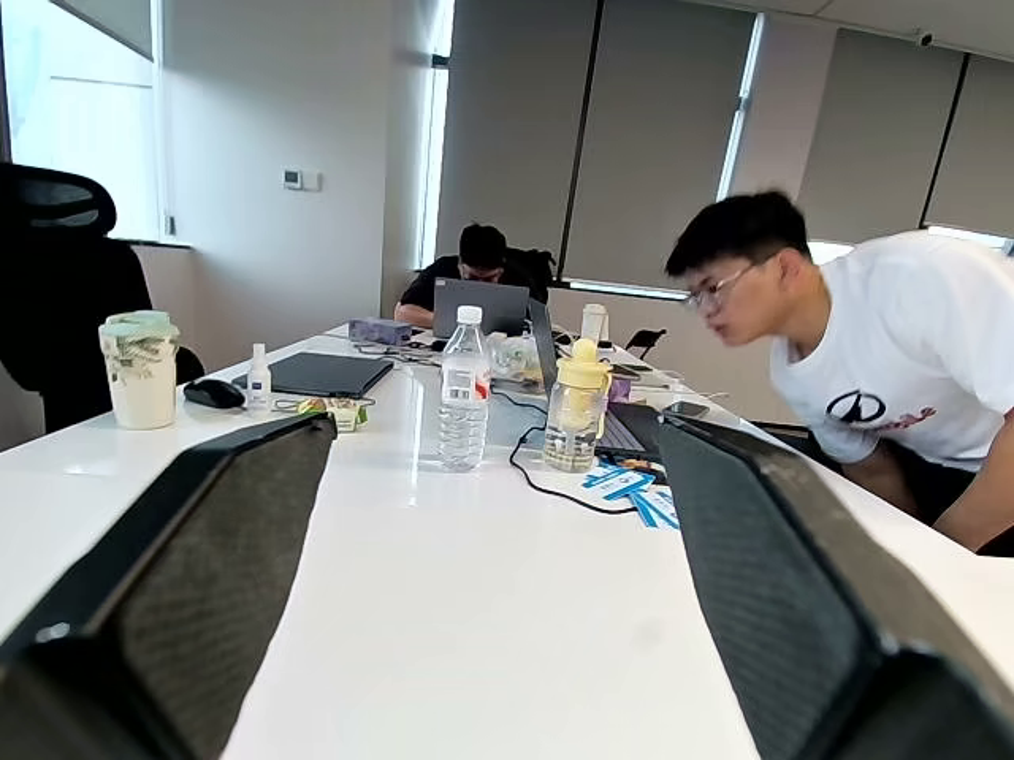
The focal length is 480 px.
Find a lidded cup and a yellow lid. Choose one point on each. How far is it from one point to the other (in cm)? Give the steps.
Lidded cup: at (141, 366), depth ≈ 65.5 cm
Yellow lid: at (583, 374), depth ≈ 68.2 cm
Difference across the image ≈ 60.7 cm
Depth difference = 68.2 − 65.5 = 2.7 cm
Straight-line distance = √(difference across the image² + depth difference²) = √(60.7² + 2.7²) = 60.8 cm
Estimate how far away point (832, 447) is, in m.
0.964
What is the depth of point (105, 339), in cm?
63.8
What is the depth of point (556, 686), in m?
0.334
